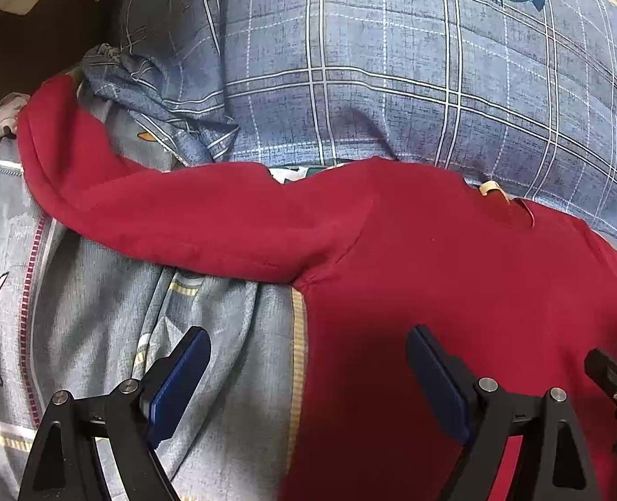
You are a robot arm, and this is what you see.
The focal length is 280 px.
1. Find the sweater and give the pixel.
x=461, y=278
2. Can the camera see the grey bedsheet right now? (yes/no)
Yes.
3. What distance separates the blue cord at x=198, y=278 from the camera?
I don't see a blue cord.
